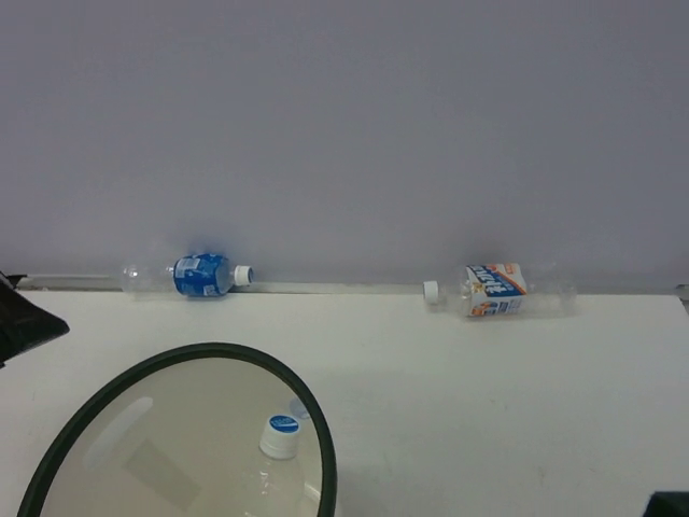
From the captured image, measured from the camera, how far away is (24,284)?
70.9 centimetres

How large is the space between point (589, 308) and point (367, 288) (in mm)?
272

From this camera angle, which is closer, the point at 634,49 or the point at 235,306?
the point at 634,49

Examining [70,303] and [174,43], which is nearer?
[174,43]

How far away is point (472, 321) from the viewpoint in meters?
0.52

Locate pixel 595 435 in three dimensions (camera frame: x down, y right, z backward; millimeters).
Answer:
(181, 257, -424)

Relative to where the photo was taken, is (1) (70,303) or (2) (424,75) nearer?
(2) (424,75)

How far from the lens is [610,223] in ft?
1.77

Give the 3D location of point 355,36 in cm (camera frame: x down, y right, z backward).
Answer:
(-22.0, 1.3, -41.8)

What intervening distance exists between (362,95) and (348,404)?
35.0 centimetres

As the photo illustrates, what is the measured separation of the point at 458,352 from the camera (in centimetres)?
50.2

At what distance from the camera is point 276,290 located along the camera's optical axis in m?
0.61

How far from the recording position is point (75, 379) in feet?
1.92

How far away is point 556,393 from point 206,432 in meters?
0.36

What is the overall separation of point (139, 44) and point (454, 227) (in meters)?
0.43

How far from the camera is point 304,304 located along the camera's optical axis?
0.58 m

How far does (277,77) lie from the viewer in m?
0.45

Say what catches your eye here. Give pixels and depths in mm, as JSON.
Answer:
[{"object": "plain bottle", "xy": [282, 436], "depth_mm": 298}, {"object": "red-white-label bottle", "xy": [495, 291], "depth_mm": 513}]
